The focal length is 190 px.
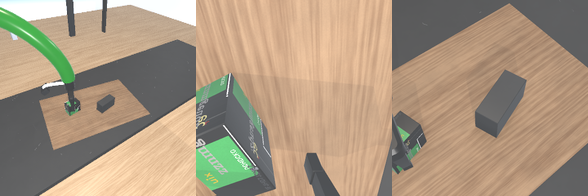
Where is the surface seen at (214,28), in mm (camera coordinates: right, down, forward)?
(-55, -48, 126)

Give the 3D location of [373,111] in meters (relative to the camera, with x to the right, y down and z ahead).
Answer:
(0.069, 0.013, 0.199)

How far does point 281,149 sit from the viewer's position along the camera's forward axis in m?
0.203

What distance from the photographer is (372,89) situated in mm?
184

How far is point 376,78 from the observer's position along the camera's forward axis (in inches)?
7.06

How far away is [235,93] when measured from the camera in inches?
5.33

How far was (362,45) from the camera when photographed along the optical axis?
160mm

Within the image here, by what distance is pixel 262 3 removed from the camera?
127mm

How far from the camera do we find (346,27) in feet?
0.491

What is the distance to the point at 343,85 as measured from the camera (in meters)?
0.176

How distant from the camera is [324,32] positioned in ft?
0.484
